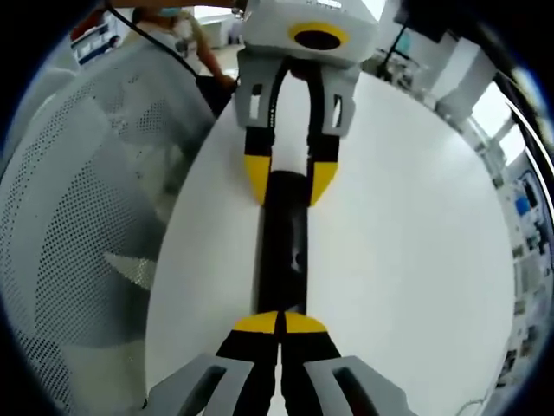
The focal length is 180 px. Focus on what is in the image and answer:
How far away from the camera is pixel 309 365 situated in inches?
1.99

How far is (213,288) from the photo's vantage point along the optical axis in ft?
0.45

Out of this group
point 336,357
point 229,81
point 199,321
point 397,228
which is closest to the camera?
point 336,357

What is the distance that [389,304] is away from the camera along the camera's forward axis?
0.15 m

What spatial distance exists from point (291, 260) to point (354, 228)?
0.08m

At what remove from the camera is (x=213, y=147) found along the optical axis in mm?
193

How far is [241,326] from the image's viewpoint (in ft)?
0.27

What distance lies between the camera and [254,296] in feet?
0.46

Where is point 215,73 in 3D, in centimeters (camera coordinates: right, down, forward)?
(-31.7, -76.5, 67.2)

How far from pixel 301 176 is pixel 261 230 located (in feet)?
0.21

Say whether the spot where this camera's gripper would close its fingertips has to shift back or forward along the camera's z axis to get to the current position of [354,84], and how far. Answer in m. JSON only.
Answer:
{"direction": "back", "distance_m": 0.025}

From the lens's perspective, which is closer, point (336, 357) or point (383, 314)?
point (336, 357)

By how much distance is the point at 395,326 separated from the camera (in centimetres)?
14.1

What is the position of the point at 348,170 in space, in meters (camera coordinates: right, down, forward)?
(0.086, -0.063, 0.205)

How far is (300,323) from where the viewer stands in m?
0.09

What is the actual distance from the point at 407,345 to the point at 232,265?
21.3 cm

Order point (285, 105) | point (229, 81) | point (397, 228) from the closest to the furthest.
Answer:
1. point (397, 228)
2. point (285, 105)
3. point (229, 81)

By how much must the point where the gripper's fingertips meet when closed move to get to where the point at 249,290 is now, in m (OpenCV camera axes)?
(-0.034, 0.001, 0.014)

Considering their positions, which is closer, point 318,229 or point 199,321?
point 199,321

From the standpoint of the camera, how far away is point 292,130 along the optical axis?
0.22 metres

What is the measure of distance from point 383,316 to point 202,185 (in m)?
0.23

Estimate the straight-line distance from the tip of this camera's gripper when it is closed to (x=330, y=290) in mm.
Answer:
42

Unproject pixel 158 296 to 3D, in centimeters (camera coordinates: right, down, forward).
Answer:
(-10.4, 6.6, 12.6)

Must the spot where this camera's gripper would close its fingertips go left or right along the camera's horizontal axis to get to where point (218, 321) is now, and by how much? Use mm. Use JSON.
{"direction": "left", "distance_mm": 59}

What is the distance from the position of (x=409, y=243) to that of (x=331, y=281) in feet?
0.39

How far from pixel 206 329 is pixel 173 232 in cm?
9.1
